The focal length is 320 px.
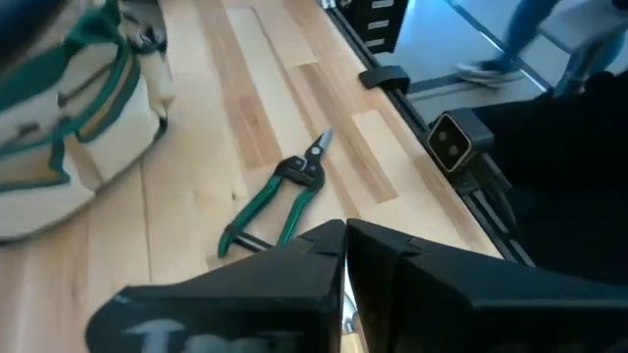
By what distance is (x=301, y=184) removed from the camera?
11.76 inches

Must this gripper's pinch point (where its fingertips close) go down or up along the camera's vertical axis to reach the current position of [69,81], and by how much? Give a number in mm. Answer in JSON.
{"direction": "up", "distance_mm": 83}

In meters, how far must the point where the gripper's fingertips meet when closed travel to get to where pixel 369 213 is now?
0.18

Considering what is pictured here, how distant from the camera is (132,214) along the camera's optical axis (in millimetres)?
278

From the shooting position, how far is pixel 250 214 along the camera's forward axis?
270mm

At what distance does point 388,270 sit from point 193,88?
14.32 inches

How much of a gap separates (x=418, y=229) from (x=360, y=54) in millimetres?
259

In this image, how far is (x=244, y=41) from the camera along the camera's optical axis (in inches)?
16.92

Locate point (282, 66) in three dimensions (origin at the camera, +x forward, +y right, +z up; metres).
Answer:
(0.403, -0.043, 0.144)

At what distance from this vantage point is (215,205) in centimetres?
28.7

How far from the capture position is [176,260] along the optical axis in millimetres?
257

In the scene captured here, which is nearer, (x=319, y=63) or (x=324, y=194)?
(x=324, y=194)

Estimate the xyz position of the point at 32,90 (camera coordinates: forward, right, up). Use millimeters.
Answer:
(190, -171, 54)

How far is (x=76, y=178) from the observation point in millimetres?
243

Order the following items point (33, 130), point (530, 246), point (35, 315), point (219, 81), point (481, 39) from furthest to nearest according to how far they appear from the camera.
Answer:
1. point (481, 39)
2. point (219, 81)
3. point (530, 246)
4. point (35, 315)
5. point (33, 130)

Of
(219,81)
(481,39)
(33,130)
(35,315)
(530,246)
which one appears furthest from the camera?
(481,39)

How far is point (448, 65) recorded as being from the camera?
1.61 metres

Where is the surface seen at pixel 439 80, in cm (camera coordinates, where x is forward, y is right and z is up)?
(153.4, 59.6, 47.8)

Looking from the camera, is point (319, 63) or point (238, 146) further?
point (319, 63)

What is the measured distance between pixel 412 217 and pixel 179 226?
0.679 feet

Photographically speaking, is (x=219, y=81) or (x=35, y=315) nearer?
(x=35, y=315)

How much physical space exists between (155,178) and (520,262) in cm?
33.6

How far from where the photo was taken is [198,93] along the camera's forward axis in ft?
1.21

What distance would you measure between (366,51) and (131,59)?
0.29 metres

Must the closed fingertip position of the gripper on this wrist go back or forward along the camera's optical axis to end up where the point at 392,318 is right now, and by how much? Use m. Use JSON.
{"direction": "back", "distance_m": 0.052}

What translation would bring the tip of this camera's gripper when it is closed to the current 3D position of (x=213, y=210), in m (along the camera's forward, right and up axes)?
(0.174, -0.102, -0.009)

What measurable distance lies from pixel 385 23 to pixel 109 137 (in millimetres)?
594
